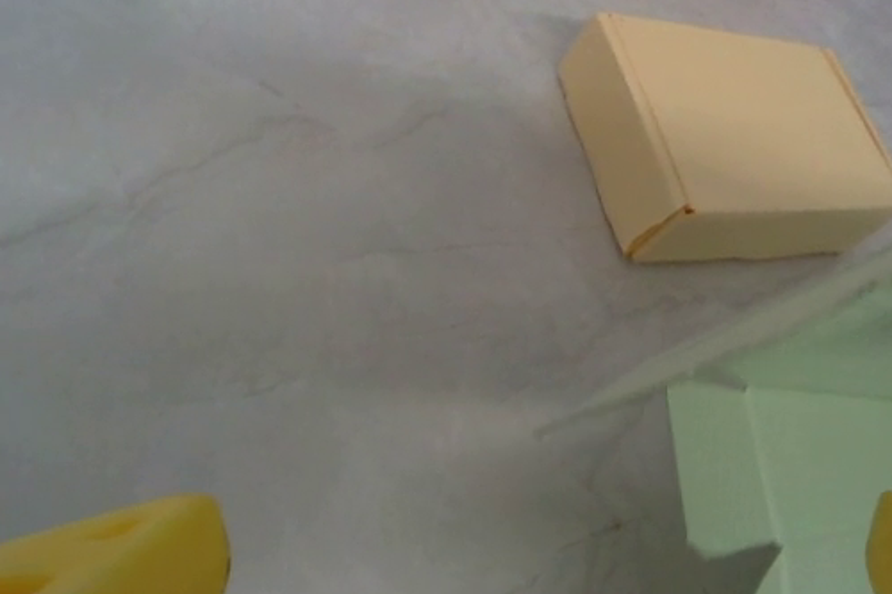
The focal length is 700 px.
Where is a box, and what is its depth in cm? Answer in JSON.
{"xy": [735, 147], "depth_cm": 29.6}
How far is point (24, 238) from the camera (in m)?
0.200
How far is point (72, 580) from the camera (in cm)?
6.8
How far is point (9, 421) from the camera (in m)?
0.179
